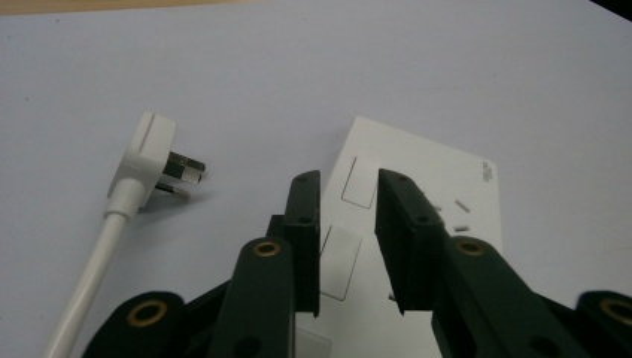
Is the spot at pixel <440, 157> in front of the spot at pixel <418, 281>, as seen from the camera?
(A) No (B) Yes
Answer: A
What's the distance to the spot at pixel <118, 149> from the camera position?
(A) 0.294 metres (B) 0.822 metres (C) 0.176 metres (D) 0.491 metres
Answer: C
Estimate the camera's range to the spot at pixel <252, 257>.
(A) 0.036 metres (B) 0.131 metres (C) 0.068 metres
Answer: C
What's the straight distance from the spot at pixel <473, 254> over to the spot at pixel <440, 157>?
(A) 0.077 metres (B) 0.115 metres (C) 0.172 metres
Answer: B
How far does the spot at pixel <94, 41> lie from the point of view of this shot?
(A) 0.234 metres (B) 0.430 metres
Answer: A
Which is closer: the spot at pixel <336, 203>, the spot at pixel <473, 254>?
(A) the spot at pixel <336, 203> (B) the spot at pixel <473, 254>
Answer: B
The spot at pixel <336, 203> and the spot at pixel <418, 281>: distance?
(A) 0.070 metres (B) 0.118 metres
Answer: A
